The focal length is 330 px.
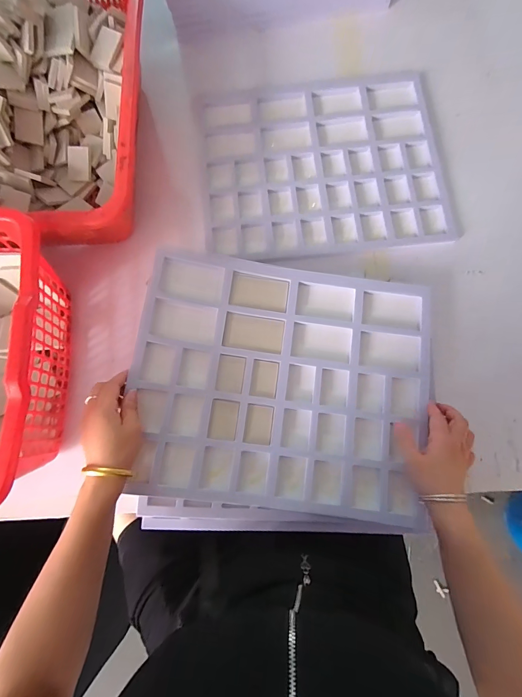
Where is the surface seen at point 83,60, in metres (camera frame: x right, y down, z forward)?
(-0.275, -0.446, 0.513)

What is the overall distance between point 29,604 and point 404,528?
17.39 inches

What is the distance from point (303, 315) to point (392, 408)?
0.618 feet

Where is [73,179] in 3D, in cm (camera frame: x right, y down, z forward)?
(-31.4, -28.3, 55.4)

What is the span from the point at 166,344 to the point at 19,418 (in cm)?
18.7

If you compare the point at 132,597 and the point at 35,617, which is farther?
the point at 132,597

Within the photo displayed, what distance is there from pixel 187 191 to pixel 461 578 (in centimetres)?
67.7

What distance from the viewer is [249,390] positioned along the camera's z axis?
479 millimetres

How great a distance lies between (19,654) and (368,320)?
1.828ft

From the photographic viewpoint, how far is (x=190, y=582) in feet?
1.514

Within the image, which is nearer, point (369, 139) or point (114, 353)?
point (114, 353)

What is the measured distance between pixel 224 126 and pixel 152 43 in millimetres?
224

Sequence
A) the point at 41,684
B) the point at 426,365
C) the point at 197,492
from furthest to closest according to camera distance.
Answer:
1. the point at 426,365
2. the point at 197,492
3. the point at 41,684

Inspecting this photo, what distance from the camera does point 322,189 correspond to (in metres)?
0.586

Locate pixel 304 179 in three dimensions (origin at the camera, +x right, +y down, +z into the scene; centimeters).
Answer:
(7.8, -30.2, 59.1)

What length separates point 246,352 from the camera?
49.0cm

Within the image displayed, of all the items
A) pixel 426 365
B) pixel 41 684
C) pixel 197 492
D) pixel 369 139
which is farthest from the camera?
pixel 369 139

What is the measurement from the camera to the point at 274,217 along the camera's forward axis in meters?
0.576

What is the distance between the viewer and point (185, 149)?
61.5 centimetres

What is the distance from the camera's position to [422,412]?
0.473 meters

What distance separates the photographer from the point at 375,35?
642mm

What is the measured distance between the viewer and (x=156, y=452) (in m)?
0.444

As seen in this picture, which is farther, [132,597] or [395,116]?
[395,116]
